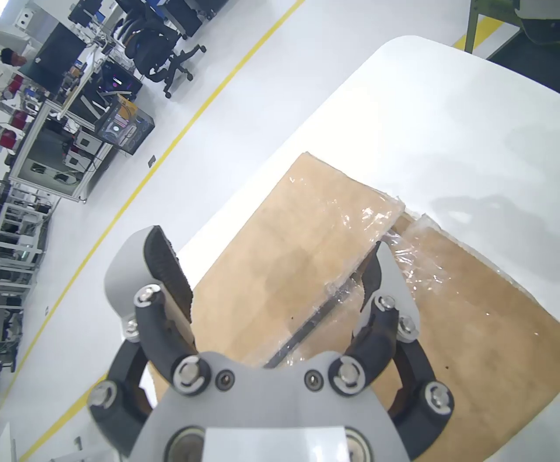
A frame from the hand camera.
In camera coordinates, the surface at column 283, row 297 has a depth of eighteen centimetres.
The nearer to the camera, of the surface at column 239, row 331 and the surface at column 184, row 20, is the surface at column 239, row 331.
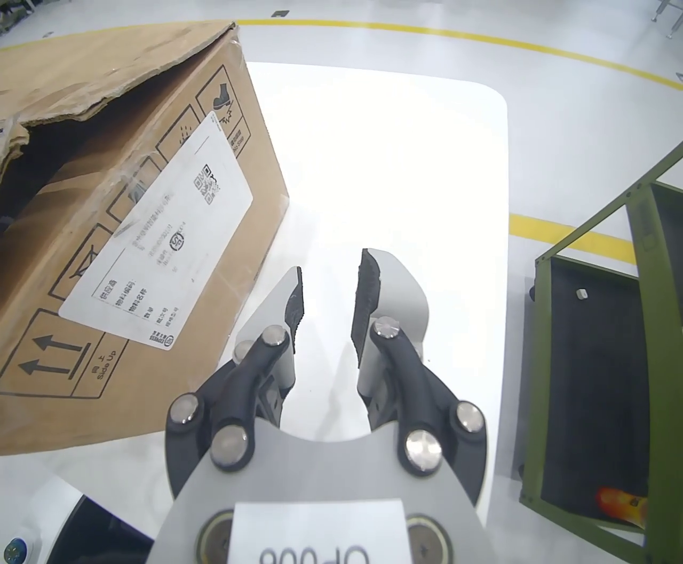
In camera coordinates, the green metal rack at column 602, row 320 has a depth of sixty-seven centimetres.
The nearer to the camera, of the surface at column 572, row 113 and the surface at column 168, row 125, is the surface at column 168, row 125.
